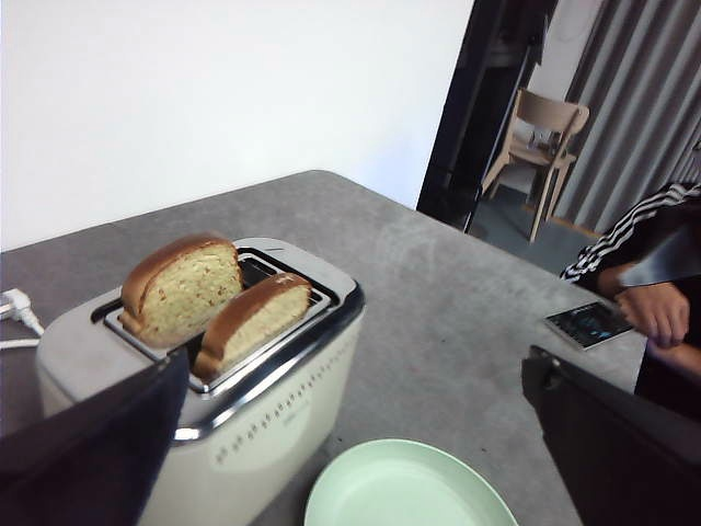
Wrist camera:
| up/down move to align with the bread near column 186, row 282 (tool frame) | down: 77mm |
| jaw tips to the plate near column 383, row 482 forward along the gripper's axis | 272mm |
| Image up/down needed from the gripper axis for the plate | down |
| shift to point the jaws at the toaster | left: 74mm and down: 155mm |
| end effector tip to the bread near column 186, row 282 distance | 286mm |
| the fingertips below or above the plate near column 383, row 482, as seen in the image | above |
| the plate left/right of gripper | right |
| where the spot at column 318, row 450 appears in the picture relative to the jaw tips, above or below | below |
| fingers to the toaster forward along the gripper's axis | 171mm |
